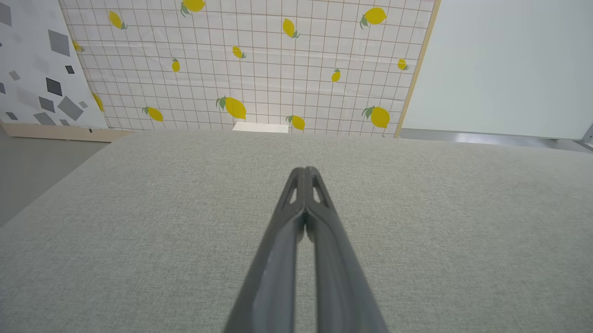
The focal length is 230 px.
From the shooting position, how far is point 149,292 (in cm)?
17.7

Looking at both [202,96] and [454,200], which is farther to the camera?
[202,96]

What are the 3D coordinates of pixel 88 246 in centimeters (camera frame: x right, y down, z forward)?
(-20.1, 8.7, 20.9)

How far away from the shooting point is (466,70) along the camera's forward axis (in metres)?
0.973

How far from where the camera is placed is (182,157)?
1.119 feet

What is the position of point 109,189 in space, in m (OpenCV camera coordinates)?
(-0.236, 0.041, 0.279)

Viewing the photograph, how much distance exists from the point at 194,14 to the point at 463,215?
34.85 inches

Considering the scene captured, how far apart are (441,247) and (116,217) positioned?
1.121 feet

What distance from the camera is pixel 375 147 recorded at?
1.287 ft

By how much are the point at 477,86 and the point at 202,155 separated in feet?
4.034

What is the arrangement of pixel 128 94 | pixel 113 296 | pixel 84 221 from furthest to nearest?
pixel 128 94 > pixel 84 221 > pixel 113 296

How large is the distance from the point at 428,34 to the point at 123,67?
3.597ft

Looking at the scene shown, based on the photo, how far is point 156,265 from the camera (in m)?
0.197

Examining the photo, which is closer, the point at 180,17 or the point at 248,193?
the point at 248,193

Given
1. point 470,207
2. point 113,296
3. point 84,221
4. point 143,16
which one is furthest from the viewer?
point 143,16

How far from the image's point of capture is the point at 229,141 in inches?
15.33

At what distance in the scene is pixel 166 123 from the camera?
0.948 metres

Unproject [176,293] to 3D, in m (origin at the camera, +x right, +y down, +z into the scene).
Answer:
(-0.096, 0.111, 0.178)

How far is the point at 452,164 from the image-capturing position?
35.4cm

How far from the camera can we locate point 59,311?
0.161 meters

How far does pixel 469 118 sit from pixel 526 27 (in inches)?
16.63

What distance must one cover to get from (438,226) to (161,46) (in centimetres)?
94.9

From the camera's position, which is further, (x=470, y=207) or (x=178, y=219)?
(x=470, y=207)
